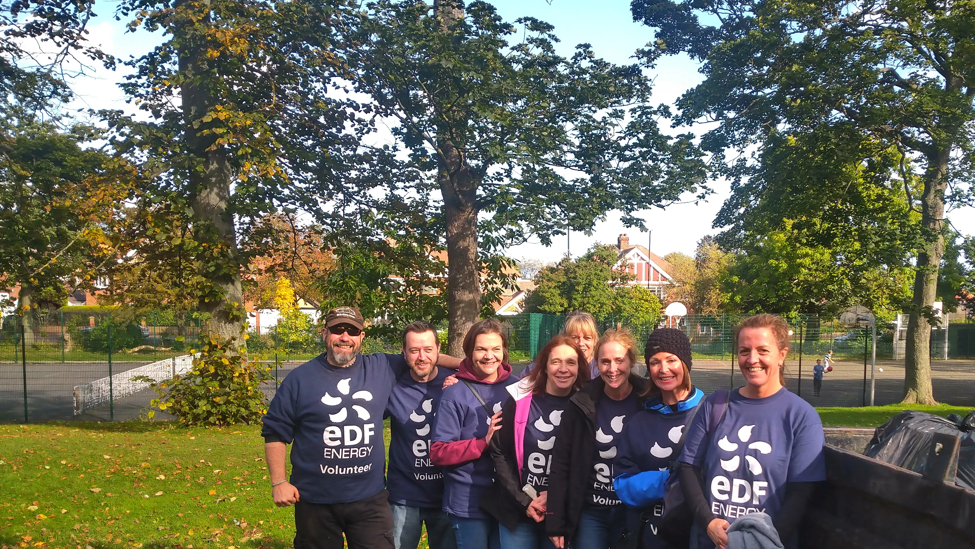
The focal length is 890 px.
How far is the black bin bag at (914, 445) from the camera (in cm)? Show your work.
Endpoints: (864, 453), (961, 430)
Physical span ≈ 37.5 cm
Span in the image = √((961 − 864)² + (453 − 430)²) = 100 px
Depth = focal length × physical span ÷ span in the image = 890 × 37.5 ÷ 100 = 333.8 cm
